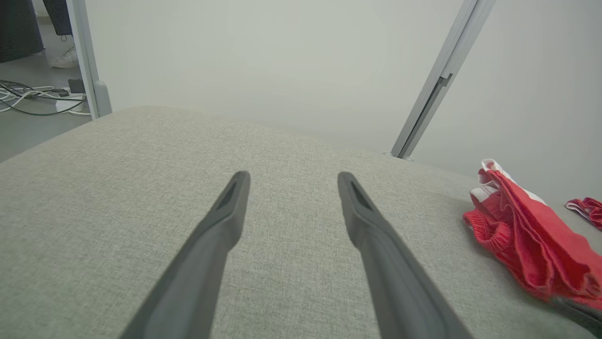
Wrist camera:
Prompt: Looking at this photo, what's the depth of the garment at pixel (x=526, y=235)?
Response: 21.1 centimetres

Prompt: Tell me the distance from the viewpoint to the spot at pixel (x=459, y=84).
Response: 60.5 centimetres

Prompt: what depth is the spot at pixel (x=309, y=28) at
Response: 58.5 centimetres

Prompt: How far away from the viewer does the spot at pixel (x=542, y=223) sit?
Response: 20.7 centimetres

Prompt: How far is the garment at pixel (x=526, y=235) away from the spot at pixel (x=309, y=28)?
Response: 58.7 centimetres

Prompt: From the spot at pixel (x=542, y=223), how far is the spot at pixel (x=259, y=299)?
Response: 26.4 centimetres

